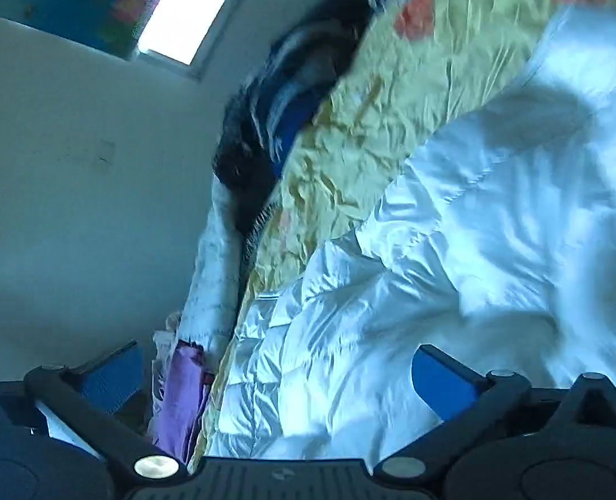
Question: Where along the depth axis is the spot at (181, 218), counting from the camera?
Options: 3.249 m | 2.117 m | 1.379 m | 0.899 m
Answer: 2.117 m

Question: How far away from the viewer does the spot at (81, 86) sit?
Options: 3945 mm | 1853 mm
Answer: 1853 mm

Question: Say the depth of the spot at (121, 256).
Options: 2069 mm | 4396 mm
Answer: 2069 mm

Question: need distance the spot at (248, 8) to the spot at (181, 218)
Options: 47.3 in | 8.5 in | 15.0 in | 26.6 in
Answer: 47.3 in

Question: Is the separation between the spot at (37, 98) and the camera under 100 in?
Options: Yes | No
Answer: Yes

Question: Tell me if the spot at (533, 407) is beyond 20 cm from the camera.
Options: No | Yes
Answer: No

